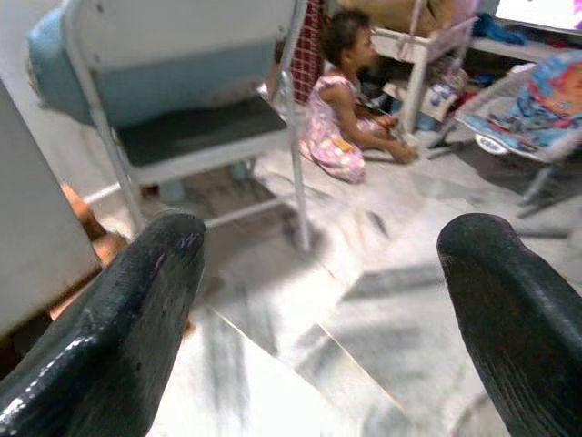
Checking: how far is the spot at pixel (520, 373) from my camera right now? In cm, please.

6.9 cm.

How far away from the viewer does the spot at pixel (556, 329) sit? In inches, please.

2.4 in.

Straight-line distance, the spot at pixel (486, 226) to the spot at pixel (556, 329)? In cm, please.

3.1 cm.

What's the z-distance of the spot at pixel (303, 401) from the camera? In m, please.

0.771 m.

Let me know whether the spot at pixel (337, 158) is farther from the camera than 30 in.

Yes.

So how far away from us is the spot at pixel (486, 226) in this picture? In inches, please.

3.4 in.

